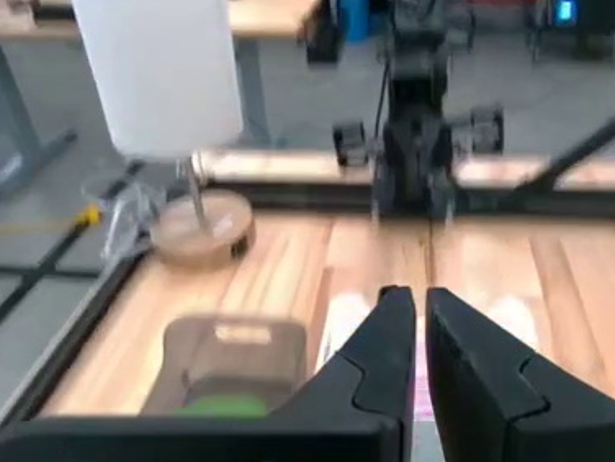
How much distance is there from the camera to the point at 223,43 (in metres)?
0.594

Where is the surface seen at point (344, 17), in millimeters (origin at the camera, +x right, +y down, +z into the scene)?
(299, -1698, 4177)

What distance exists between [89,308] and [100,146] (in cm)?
267.7

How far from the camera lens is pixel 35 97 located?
377.2 cm

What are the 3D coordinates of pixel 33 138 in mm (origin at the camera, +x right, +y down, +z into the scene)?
(-1440, -493, 2992)

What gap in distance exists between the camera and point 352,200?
2.625ft

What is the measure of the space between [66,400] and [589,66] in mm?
4006

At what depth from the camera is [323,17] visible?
2.279m

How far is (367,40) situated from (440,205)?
151.75 inches

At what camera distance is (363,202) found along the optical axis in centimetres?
79.8

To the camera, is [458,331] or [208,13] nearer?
[458,331]

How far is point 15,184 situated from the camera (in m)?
2.792

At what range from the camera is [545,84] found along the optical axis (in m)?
3.373

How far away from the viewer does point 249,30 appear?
199.4 centimetres

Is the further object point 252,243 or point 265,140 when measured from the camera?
point 265,140

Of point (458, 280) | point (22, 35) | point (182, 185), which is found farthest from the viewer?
point (22, 35)

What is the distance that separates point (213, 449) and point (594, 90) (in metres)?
3.808

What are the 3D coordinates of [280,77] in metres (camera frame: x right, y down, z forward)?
(-0.174, -1.048, 3.662)

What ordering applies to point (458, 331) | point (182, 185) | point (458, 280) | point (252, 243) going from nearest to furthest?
point (458, 331) → point (458, 280) → point (252, 243) → point (182, 185)

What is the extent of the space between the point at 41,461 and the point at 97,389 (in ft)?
1.942

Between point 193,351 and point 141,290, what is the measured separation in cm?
18.1

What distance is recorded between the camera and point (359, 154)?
0.601 metres

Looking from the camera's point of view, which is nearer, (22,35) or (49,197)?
(22,35)
